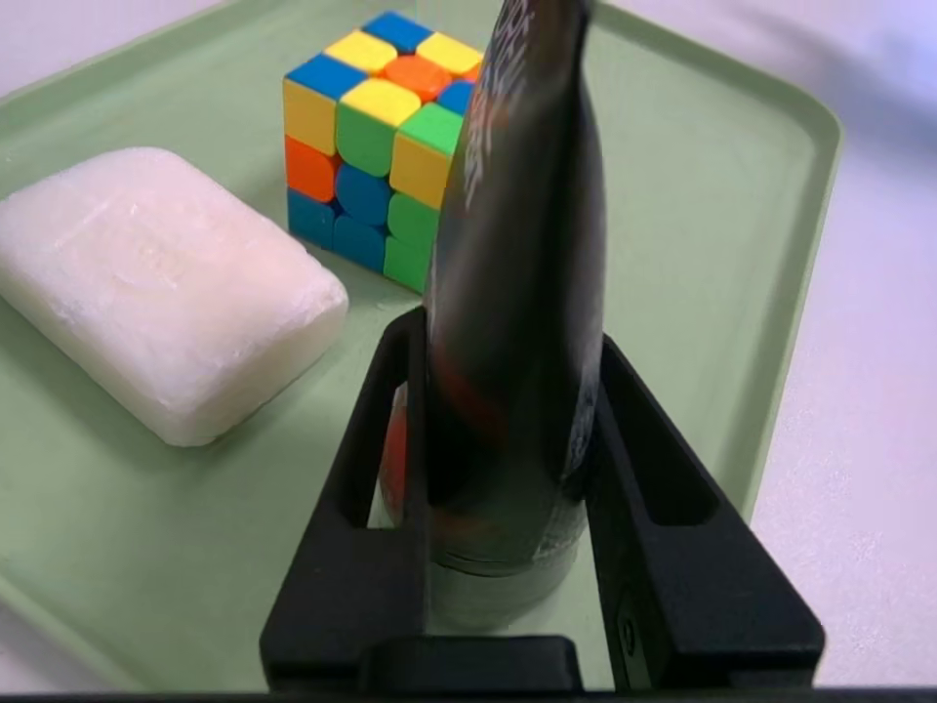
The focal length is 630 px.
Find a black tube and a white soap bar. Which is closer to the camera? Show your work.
Black tube: pixel (525, 196), depth ≈ 7.6 cm
White soap bar: pixel (154, 283), depth ≈ 15.4 cm
Compare the depths: 7.6 < 15.4
Closer to the camera: black tube
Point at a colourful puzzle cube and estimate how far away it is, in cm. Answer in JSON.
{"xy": [378, 137], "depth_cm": 16.9}
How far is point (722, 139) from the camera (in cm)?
30.6
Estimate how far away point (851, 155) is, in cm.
32.5
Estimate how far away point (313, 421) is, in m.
0.170
